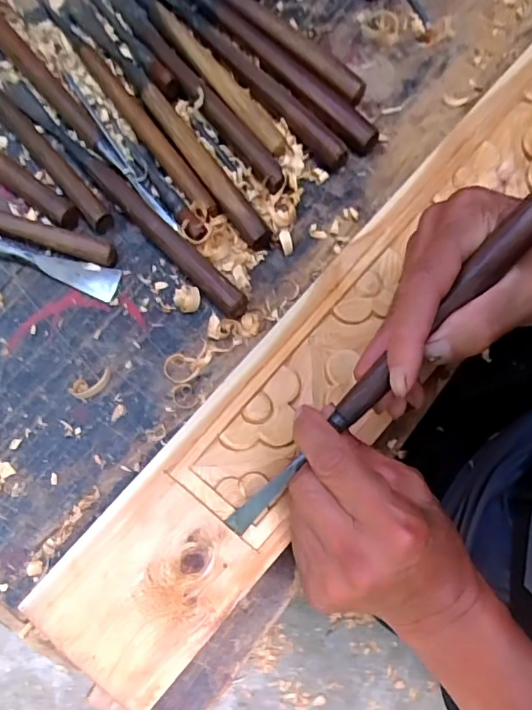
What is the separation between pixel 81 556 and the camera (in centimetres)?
27.3

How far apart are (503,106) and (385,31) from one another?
119 mm

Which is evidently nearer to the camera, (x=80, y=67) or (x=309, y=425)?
(x=309, y=425)

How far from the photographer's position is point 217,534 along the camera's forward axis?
0.932 feet

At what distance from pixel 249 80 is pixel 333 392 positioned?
26.1cm

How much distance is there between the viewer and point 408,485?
0.271 metres

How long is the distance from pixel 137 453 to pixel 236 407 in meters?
0.077

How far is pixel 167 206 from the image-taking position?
16.18 inches

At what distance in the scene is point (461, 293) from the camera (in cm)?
26.5

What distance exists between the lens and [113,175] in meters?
0.422

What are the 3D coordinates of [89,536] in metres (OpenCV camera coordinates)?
(-0.105, 0.109, 0.279)

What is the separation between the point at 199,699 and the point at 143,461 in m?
0.158

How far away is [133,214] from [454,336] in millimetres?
250

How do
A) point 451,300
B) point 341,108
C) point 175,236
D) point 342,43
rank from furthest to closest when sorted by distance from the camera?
1. point 342,43
2. point 341,108
3. point 175,236
4. point 451,300

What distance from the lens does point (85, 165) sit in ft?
1.387

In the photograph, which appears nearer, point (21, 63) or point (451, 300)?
point (451, 300)

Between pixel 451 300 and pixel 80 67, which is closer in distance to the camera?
pixel 451 300

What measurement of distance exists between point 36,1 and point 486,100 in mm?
354

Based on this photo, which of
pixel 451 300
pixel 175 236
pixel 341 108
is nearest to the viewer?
pixel 451 300

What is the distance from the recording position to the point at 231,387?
32.5cm

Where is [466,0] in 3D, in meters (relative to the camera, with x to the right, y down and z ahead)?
(0.161, -0.267, 0.517)

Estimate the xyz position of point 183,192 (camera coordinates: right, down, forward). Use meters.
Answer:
(-0.062, -0.106, 0.416)

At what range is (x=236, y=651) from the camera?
281 mm
